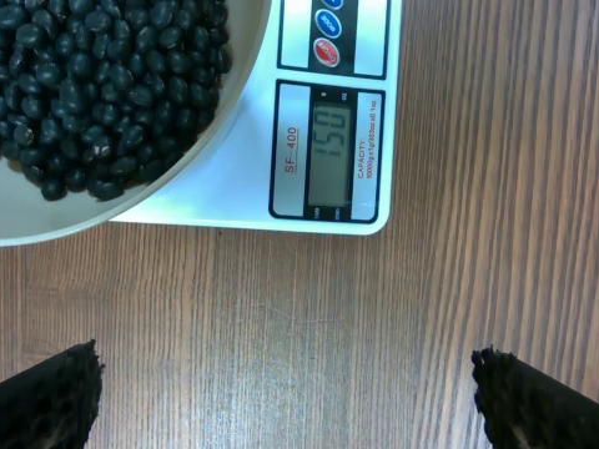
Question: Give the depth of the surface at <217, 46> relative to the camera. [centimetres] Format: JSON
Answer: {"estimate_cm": 17.1}

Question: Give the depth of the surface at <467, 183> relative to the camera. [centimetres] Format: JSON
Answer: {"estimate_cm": 22.3}

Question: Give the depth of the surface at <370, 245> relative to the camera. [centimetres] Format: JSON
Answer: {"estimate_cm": 22.1}

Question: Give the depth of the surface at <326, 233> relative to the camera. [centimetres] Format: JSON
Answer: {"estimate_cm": 22.0}

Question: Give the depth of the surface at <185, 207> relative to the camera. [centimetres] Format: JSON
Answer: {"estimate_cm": 19.5}

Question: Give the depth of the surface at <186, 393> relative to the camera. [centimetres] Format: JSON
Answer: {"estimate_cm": 22.0}

